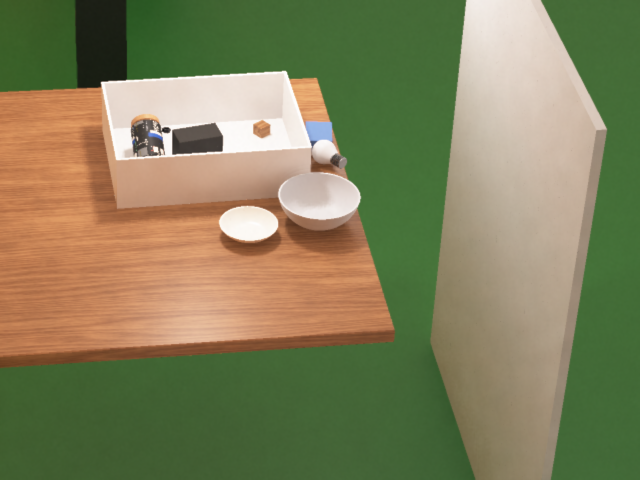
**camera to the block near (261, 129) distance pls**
around 422 centimetres

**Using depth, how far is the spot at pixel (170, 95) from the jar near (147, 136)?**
around 17 centimetres

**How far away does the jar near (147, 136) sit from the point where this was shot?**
around 408 centimetres

